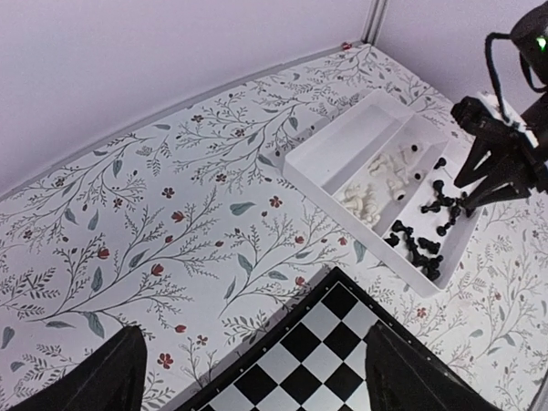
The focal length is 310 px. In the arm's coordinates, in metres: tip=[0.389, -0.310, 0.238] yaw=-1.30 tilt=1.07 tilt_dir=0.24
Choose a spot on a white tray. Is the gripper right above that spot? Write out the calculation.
White tray: at (333, 159)
Spot straight below the gripper: (240, 370)
Offset right in the image ≈ 0.129 m
Offset up in the image ≈ 0.284 m
Image right, in the arm's axes = (cos(yaw), sin(yaw)) = (cos(-1.30), sin(-1.30)) = (0.267, -0.964)
Image up, in the arm's axes = (-sin(yaw), cos(yaw)) = (0.964, 0.267)
Move = offset right · image right + offset up · image up = 0.129 · (0.267, -0.964) + 0.284 · (0.964, 0.267) = (0.308, -0.049) m
New position = tip + move = (0.389, -0.310) + (0.308, -0.049) = (0.697, -0.359) m
Length of the move = √(0.308² + (-0.049)²) = 0.312 m
Lined up (within 0.02 m)? 0.312 ≥ 0.02, so no
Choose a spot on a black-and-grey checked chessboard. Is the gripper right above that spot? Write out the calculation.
Black-and-grey checked chessboard: at (306, 365)
Spot straight below the gripper: (240, 370)
Offset right in the image ≈ 0.065 m
Offset up in the image ≈ 0.004 m
Image right, in the arm's axes = (cos(yaw), sin(yaw)) = (cos(-1.30), sin(-1.30)) = (0.267, -0.964)
Image up, in the arm's axes = (-sin(yaw), cos(yaw)) = (0.964, 0.267)
Move = offset right · image right + offset up · image up = 0.065 · (0.267, -0.964) + 0.004 · (0.964, 0.267) = (0.021, -0.062) m
New position = tip + move = (0.389, -0.310) + (0.021, -0.062) = (0.410, -0.372) m
Length of the move = √(0.021² + (-0.062)²) = 0.065 m
Lined up (within 0.02 m)? 0.065 ≥ 0.02, so no
